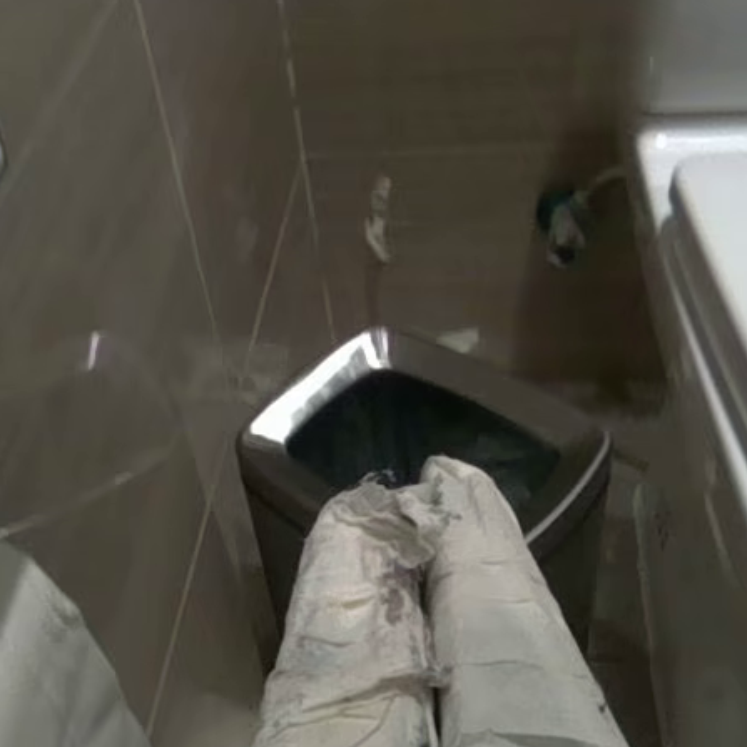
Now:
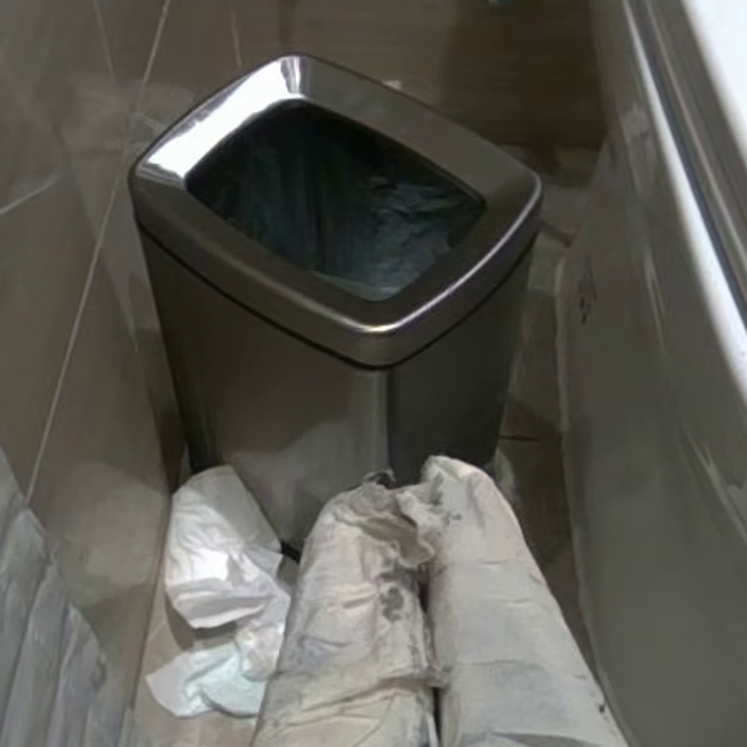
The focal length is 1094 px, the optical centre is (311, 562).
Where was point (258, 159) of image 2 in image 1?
[350, 419]
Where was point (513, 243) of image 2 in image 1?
[590, 487]
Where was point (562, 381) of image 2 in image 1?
[646, 601]
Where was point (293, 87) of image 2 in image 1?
[381, 357]
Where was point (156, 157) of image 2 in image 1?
[258, 426]
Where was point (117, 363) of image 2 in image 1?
[225, 603]
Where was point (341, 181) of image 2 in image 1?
[426, 433]
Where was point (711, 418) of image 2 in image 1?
out of view
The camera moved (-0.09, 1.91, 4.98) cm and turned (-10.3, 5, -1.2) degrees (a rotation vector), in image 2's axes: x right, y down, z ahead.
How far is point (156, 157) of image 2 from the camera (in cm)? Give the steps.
Match in image 1: (258, 426)
Lens distortion: small
With the camera's turn undone = (258, 426) rotated by (10.3, -5, 1.2) degrees = (162, 215)
Shift in y = 215 − 157 = 58 px
Pixels from centre = 215 − 562 = -347 px
Depth = (focal length × move down − pixels from centre × move ahead) / shift = (1094 × 1.91 − (-347) × 4.98) / 58 = (2089.54 − (-1728.06)) / 58 = 3817.6 / 58 = 65.8 cm
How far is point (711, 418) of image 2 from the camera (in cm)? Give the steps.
Match in image 1: out of view, so can't triangulate
Depth ≈ 44.2 cm
